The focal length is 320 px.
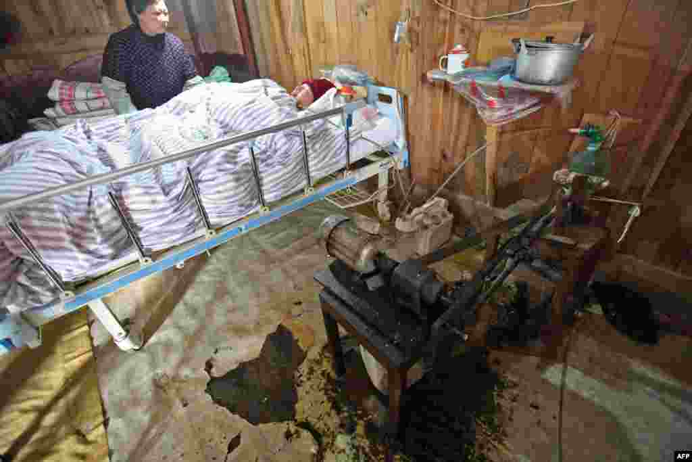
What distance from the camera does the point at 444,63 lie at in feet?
7.53

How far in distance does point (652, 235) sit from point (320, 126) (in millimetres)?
2145

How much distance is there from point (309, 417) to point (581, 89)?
2.35m

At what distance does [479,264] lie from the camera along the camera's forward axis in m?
2.48

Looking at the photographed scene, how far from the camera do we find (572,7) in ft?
5.42

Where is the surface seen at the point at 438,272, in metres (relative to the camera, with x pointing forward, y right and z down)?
(2.44, 0.72, 0.32)

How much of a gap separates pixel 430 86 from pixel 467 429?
2270 mm

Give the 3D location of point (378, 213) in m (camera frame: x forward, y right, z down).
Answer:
(3.09, 0.32, -0.17)

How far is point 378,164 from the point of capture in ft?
8.39

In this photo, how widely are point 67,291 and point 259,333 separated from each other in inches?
41.2

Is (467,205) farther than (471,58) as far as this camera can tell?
Yes

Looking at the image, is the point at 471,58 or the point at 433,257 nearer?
the point at 433,257

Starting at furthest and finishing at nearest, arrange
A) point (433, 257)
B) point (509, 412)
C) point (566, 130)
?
point (566, 130), point (509, 412), point (433, 257)

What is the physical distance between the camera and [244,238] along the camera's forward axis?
2.98m

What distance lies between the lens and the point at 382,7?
2.42 m

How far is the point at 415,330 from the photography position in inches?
42.4

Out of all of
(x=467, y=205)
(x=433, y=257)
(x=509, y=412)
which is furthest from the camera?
(x=467, y=205)

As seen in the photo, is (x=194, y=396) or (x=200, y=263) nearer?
(x=194, y=396)

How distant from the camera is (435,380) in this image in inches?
68.0

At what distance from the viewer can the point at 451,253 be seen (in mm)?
1373

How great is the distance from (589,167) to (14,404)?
3544mm

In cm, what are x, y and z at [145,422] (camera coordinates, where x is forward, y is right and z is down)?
(171, -108, 103)

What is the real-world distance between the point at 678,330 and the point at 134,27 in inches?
188
